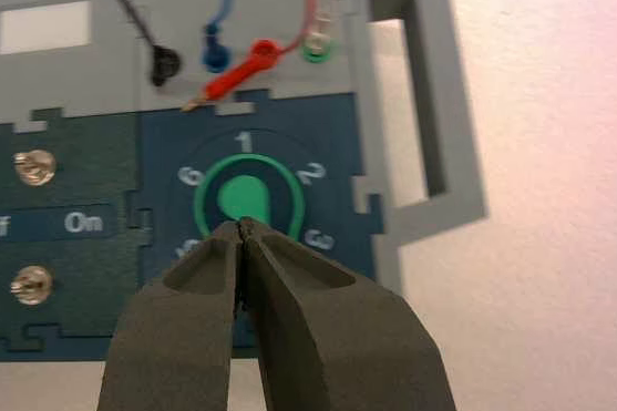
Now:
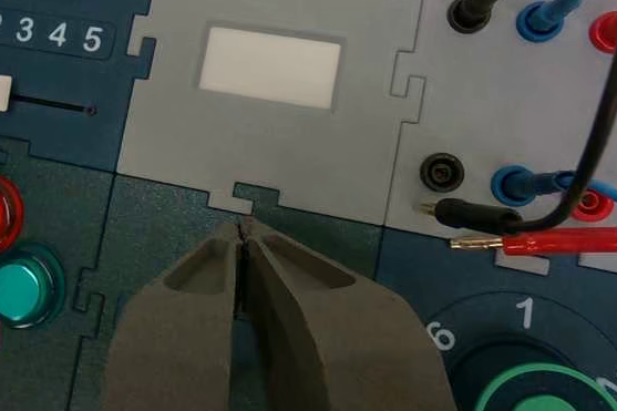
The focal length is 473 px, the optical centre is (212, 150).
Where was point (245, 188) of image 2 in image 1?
[38, 113]
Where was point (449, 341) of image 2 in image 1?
[196, 178]
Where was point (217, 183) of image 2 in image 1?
[18, 115]
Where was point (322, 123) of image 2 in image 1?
[84, 54]
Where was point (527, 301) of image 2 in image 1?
[243, 134]
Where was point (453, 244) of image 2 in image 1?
[183, 109]
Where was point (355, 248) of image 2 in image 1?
[121, 132]
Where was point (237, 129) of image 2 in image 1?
[27, 74]
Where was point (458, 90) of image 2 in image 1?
[169, 8]
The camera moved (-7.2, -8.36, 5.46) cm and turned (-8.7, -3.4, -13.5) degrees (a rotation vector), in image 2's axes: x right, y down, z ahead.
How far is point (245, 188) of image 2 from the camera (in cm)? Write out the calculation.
Same point in image 1: (38, 113)
Lens distortion: small
With the camera's turn undone = (38, 113) rotated by (8.7, 3.4, 13.5) degrees = (86, 4)
Disparity in y = 4 − 188 = -184 px
Pixels from centre = 4 − 150 = -146 px
Depth = (focal length × move down − pixels from centre × move ahead) / disparity = (473 × (-8.36) − (-146) × 5.46) / (-184) = (-3954.28 − (-797.16)) / (-184) = -3157.12 / (-184) = 17.2 cm
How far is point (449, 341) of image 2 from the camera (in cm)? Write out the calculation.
Same point in image 1: (196, 178)
Lens distortion: small
With the camera's turn undone = (196, 178) rotated by (8.7, 3.4, 13.5) degrees = (226, 105)
Disparity in y = 105 − 341 = -236 px
Pixels from centre = 105 − 150 = -45 px
Depth = (focal length × move down − pixels from centre × move ahead) / disparity = (473 × (-8.36) − (-45) × 5.46) / (-236) = (-3954.28 − (-245.7)) / (-236) = -3708.58 / (-236) = 15.7 cm
